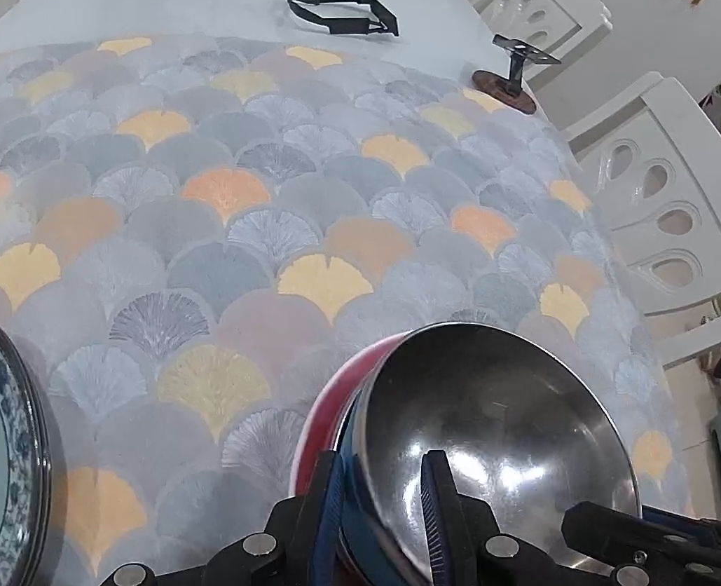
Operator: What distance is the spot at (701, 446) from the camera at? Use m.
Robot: around 1.344 metres
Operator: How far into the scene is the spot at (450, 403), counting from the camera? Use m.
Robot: around 0.162 metres
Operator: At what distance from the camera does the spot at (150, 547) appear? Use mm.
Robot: around 156 millimetres
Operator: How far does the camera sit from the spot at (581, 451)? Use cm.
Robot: around 15.3 centimetres
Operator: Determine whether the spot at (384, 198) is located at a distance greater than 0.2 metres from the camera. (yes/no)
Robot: yes
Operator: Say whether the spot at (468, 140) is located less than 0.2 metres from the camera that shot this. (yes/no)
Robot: no
